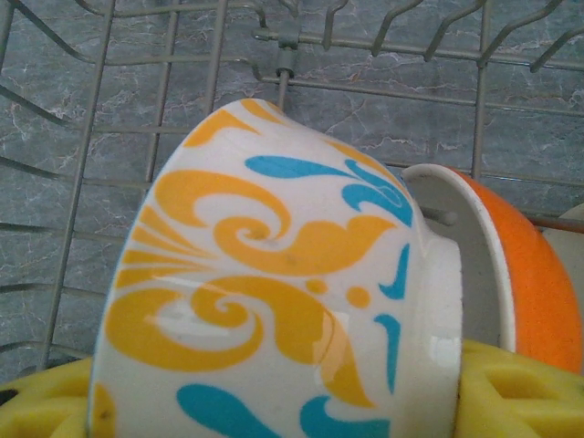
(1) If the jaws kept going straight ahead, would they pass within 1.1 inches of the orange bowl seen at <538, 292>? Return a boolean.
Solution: false
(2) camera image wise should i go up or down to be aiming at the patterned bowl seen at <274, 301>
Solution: up
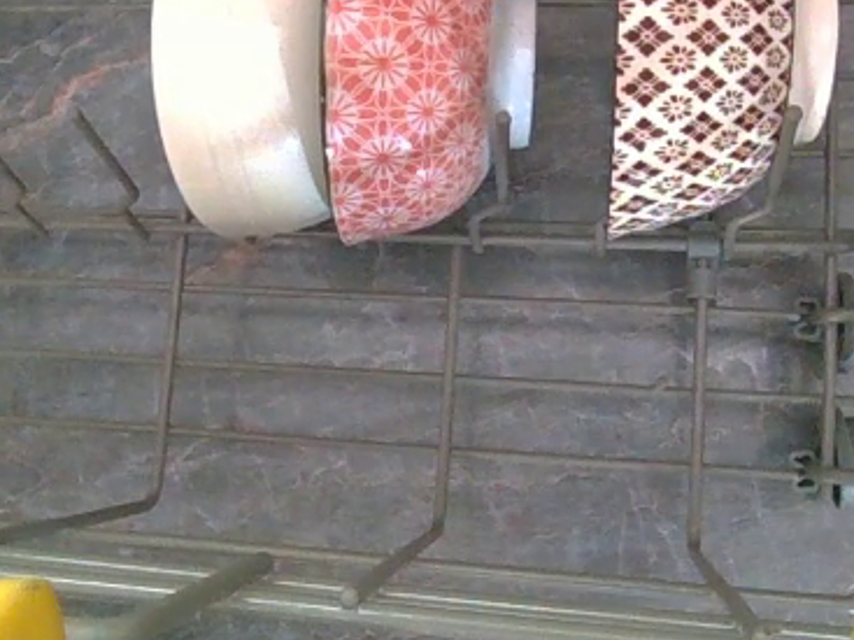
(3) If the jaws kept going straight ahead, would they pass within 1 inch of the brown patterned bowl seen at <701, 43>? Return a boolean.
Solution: false
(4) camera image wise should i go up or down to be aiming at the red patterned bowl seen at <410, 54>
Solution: up
